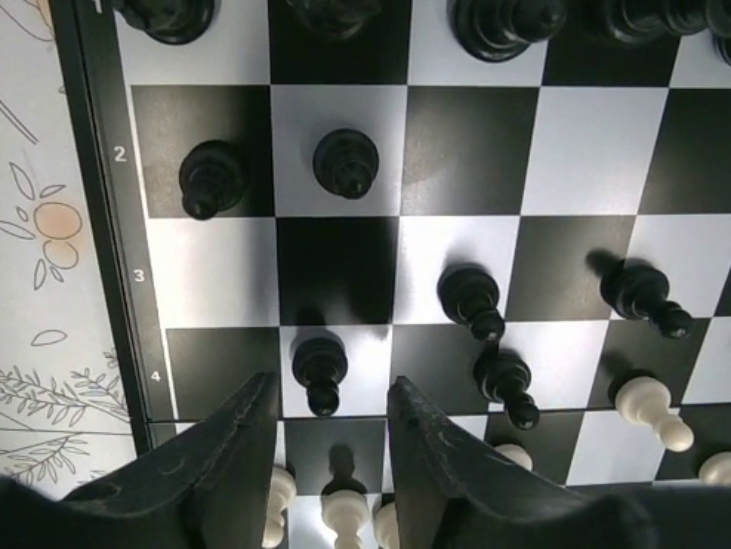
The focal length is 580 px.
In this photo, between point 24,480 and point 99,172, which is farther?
point 24,480

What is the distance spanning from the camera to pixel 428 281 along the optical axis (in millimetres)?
158

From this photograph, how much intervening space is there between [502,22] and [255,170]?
0.063 m

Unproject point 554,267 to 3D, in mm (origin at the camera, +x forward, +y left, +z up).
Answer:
(160, -51, 2)

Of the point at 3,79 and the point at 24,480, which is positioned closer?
the point at 3,79

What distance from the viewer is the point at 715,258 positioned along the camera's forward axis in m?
0.165

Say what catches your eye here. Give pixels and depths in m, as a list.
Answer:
- cream pawn (347, 517): 0.181 m

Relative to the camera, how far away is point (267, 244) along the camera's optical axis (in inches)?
5.87

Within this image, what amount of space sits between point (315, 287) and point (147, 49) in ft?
0.228

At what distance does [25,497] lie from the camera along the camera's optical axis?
36 mm

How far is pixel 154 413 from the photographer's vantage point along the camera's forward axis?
6.58 inches

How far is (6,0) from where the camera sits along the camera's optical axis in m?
0.135

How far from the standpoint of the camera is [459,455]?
0.089m

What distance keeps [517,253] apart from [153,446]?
0.122 metres

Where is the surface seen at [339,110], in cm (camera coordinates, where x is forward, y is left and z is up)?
(13.8, 0.6, 3.8)

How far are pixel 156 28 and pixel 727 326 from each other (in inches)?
6.78

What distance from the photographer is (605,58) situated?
139 mm

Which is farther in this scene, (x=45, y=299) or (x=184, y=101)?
(x=45, y=299)
